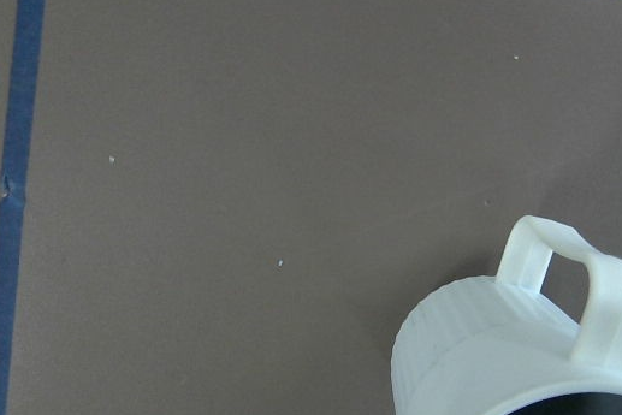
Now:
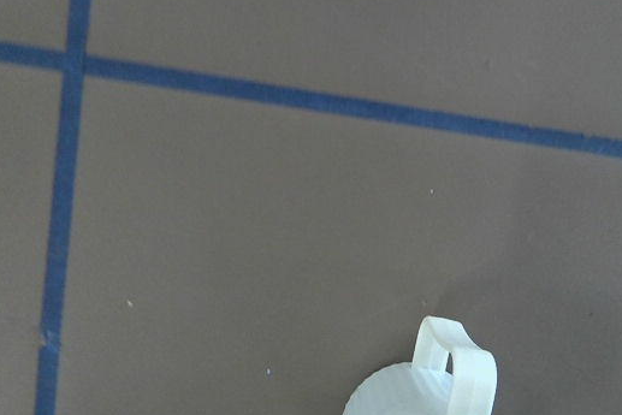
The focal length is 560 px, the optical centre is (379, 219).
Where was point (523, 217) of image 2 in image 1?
out of view
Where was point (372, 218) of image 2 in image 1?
[430, 85]
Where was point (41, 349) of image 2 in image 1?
[2, 202]
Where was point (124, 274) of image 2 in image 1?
[106, 121]
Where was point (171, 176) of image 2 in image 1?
out of view
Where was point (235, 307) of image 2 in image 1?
[242, 180]
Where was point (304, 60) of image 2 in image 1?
out of view
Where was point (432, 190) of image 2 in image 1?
[515, 57]
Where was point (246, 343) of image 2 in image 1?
[252, 227]
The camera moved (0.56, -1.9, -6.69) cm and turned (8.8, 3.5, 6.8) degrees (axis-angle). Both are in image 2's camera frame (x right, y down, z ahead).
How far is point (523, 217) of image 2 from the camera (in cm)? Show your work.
Same point in image 1: out of view, so can't triangulate
Depth by eye: about 30.7 cm
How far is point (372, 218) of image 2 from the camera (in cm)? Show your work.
Same point in image 1: (430, 85)
Lens distortion: small
Without the rotation = (430, 85) rotated by (-8.8, -3.5, -6.8) degrees = (384, 171)
Disparity in y = 171 - 218 = -47 px
Pixels from centre = 171 - 219 = -48 px
Depth = (focal length * move down - pixels from centre * move ahead) / disparity = (560 * (-1.9) - (-48) * (-6.69)) / (-47) = (-1064 - 321.12) / (-47) = -1385.12 / (-47) = 29.5 cm
